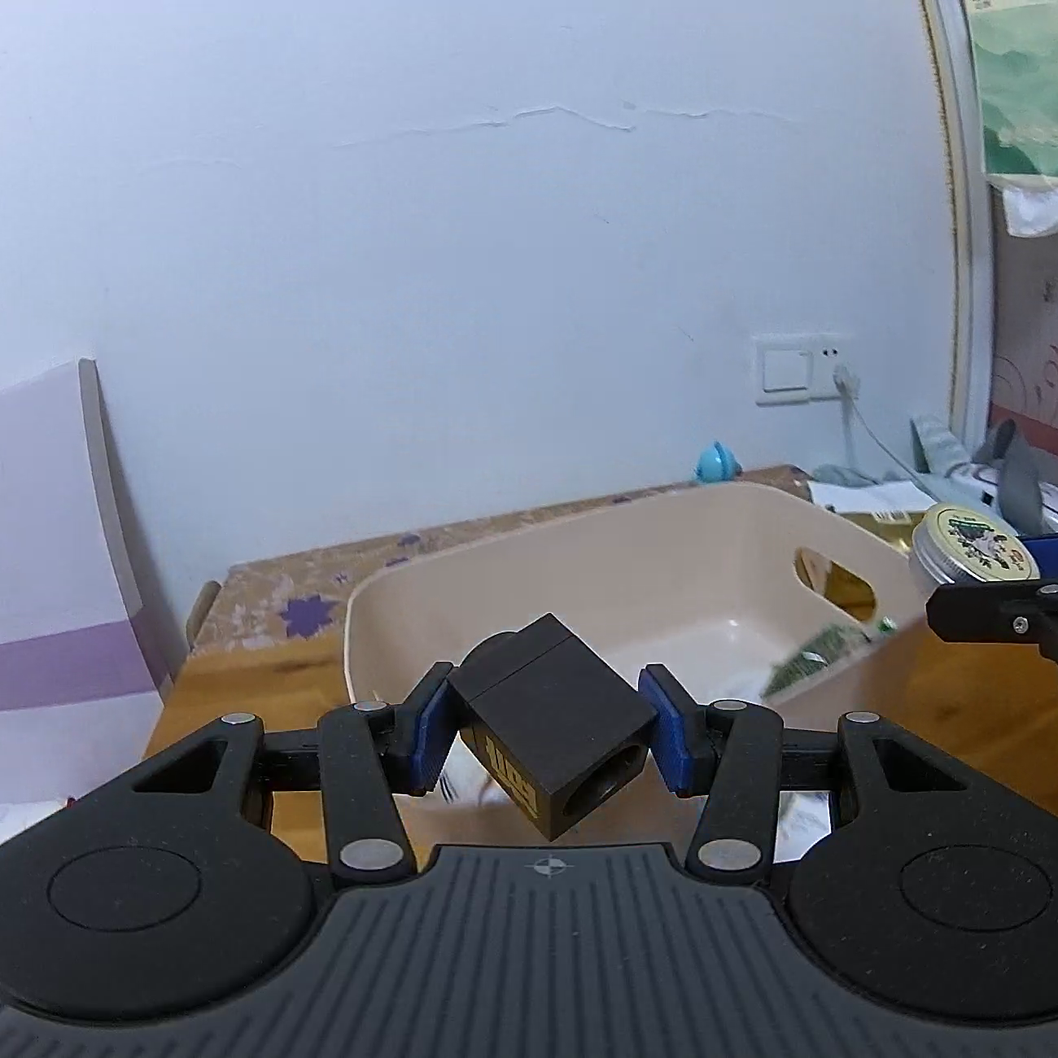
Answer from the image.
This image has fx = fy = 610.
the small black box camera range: 12.2 centimeters
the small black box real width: 4.6 centimeters
